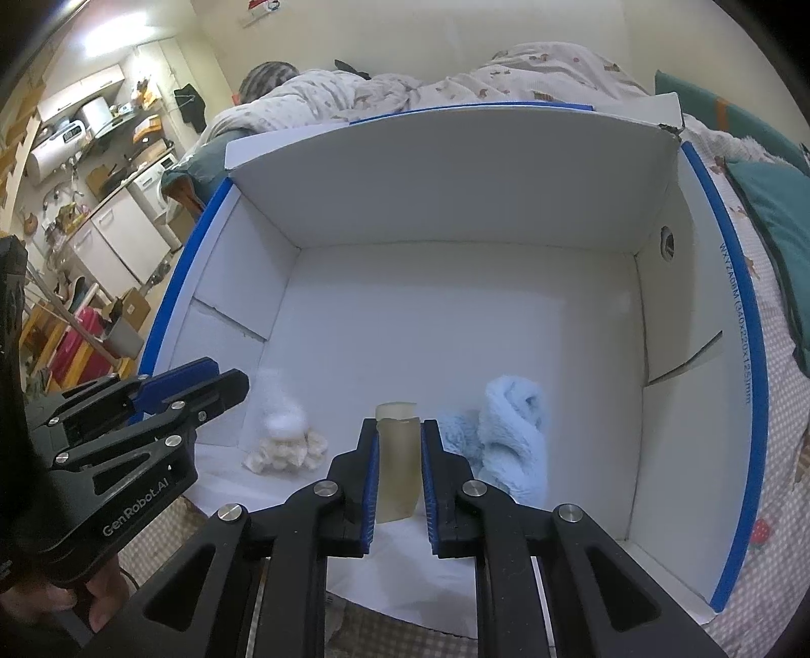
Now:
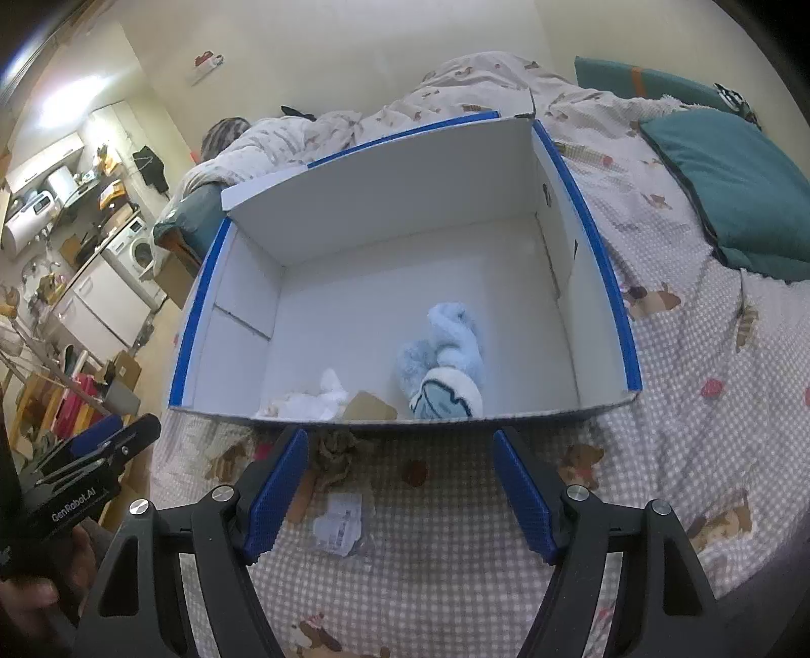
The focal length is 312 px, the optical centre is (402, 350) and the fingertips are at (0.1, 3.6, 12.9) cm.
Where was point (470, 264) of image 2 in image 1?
[542, 308]
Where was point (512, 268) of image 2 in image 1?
[597, 326]
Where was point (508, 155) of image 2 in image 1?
[633, 173]
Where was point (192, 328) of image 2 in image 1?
[164, 319]
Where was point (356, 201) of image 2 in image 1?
[406, 182]
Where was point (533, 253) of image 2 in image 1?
[627, 313]
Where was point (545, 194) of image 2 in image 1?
[662, 240]
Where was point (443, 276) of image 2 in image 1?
[505, 315]
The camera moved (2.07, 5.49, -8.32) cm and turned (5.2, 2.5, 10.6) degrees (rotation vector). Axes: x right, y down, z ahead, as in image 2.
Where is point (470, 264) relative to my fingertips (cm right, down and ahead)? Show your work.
Same point in image 1: (542, 308)
Lens distortion: too large to triangulate
Estimated depth: about 29.8 cm
Right of the camera: about 6.8 cm
Down from the camera: about -8.6 cm
Offset = (right, down, depth) - fingertips = (6.8, -8.6, 29.8) - (0.1, 3.6, 12.9) = (6.7, -12.2, 16.9) cm
Between the fingers? no
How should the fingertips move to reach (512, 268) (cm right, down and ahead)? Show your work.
Same point in image 1: (597, 326)
Lens distortion: too large to triangulate
Estimated depth: about 28.1 cm
Right of the camera: about 10.6 cm
Down from the camera: about -8.0 cm
Offset = (right, down, depth) - fingertips = (10.6, -8.0, 28.1) - (0.1, 3.6, 12.9) = (10.5, -11.6, 15.2) cm
Between the fingers? no
